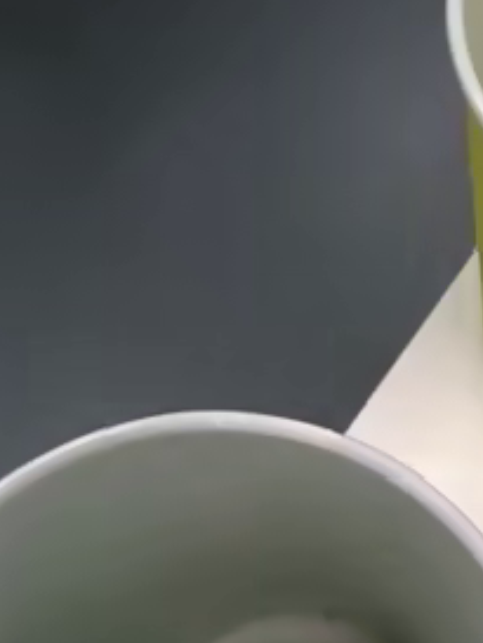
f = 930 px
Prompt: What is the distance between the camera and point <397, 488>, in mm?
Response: approximately 263 mm

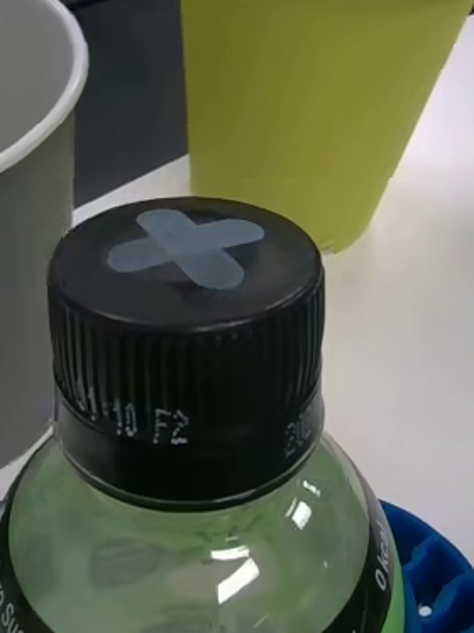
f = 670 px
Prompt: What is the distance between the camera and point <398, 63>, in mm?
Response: approximately 390 mm

